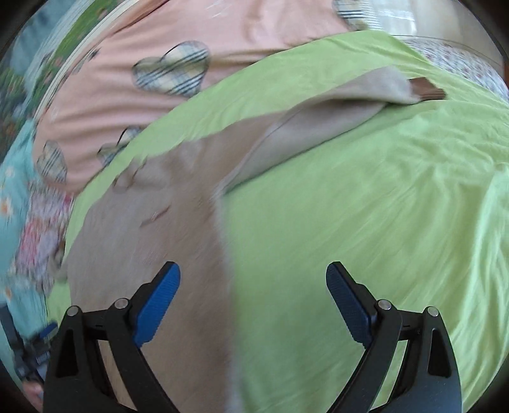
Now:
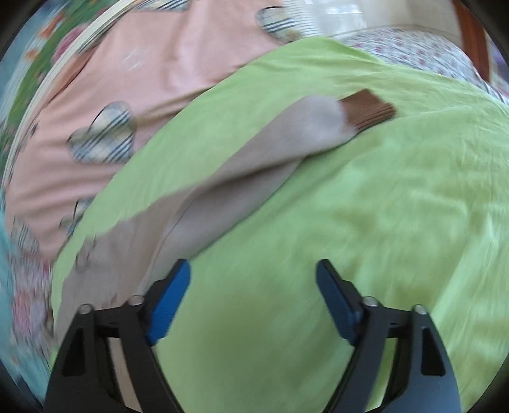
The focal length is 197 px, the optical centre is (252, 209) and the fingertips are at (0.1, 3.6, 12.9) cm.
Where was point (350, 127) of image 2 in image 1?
[416, 95]
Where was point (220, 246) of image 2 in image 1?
[310, 155]
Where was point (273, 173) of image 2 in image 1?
[366, 107]
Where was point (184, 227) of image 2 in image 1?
[287, 130]
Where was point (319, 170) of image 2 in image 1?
[395, 115]
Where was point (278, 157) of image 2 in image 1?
[375, 94]
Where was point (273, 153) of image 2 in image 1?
[371, 91]
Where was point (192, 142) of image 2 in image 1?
[272, 86]
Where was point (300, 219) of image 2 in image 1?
[387, 139]
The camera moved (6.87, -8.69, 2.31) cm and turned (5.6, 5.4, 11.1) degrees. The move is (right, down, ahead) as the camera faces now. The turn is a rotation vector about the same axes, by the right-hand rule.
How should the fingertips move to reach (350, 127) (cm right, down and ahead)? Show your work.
Match in image 1: (416, 95)
Lens distortion: too large to triangulate
Depth ≈ 16.0 cm
Right of the camera ≈ 9.4 cm
Down from the camera ≈ -8.0 cm
Offset = (right, down, depth) − fingertips = (9.4, -8.0, 16.0) − (0.1, 3.6, 12.9) = (9.3, -11.6, 3.1) cm
Between the fingers? no
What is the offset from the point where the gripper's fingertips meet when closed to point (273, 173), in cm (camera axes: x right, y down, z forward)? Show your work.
Match in image 1: (366, 107)
Lens distortion: too large to triangulate
Depth ≈ 16.7 cm
Right of the camera = (x − centre x) × depth ÷ focal length = (273 − 252) × 16.7 ÷ 197 = 1.8 cm
Down from the camera = (y − centre y) × depth ÷ focal length = (173 − 209) × 16.7 ÷ 197 = -3.1 cm
Offset = (right, down, depth) − fingertips = (1.8, -3.1, 16.7) − (0.1, 3.6, 12.9) = (1.7, -6.7, 3.8) cm
Between the fingers? no
